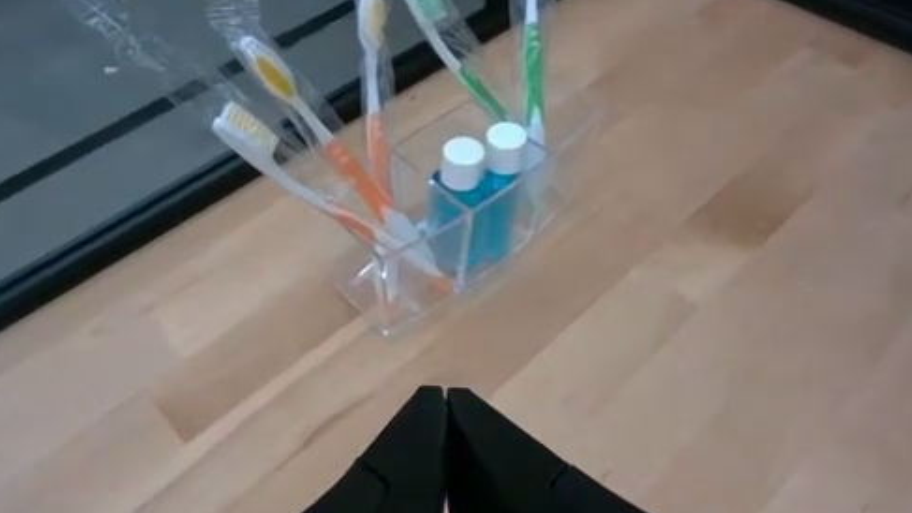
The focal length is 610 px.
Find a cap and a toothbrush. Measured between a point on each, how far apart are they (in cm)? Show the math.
Cap: pixel (504, 133), depth ~ 33.6 cm
Toothbrush: pixel (371, 4), depth ~ 31.0 cm
Difference in the image plane ~ 9.4 cm
Depth difference = 33.6 - 31.0 = 2.6 cm
Distance = sqrt(difference in the image plane**2 + depth difference**2) = sqrt(9.4**2 + 2.6**2) = 9.8 cm
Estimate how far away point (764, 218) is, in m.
0.42
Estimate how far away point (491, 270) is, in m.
0.40
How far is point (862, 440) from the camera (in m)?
0.33
